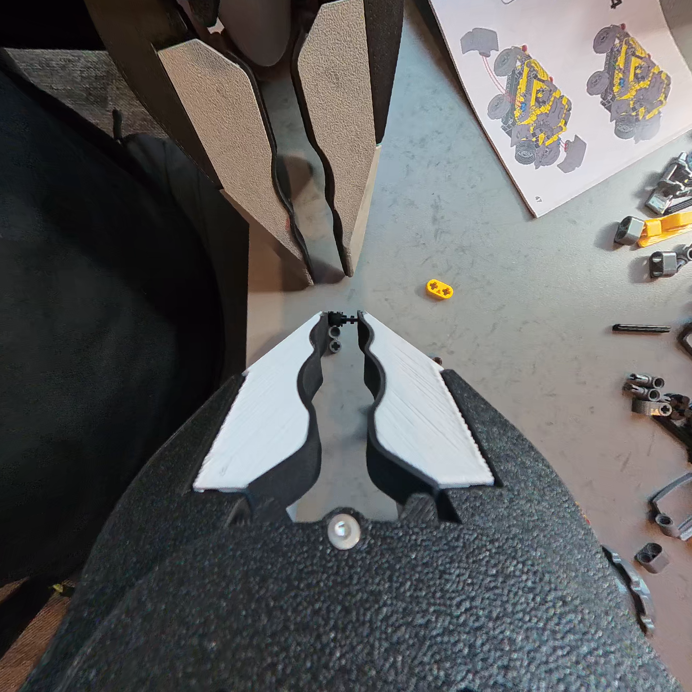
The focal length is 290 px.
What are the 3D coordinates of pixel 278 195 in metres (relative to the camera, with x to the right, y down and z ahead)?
(-0.029, -0.064, 0.123)

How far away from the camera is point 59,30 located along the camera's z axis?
7.69 inches

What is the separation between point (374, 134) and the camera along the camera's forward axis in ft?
0.379

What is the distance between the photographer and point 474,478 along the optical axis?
0.212 ft

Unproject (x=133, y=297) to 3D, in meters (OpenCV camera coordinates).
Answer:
(-0.129, -0.029, 0.176)

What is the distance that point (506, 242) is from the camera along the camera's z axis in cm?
17.3

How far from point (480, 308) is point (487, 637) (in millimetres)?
158

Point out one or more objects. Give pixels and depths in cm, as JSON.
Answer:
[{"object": "yellow link", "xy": [439, 289], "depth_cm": 16.8}, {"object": "tabletop", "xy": [486, 337], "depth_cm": 17.3}, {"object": "grey connector", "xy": [335, 340], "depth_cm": 16.7}]

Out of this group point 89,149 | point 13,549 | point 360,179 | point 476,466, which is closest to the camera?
point 476,466

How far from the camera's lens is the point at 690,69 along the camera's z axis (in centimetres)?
17.4

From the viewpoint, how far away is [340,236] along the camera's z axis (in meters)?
0.141

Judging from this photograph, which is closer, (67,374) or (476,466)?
(476,466)

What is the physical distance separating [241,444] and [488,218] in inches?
7.10

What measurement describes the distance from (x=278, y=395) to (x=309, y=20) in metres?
0.124

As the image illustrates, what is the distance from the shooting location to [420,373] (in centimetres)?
9.6

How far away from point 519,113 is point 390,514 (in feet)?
0.815

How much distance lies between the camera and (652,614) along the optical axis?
5.38 inches

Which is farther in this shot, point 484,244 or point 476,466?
point 484,244
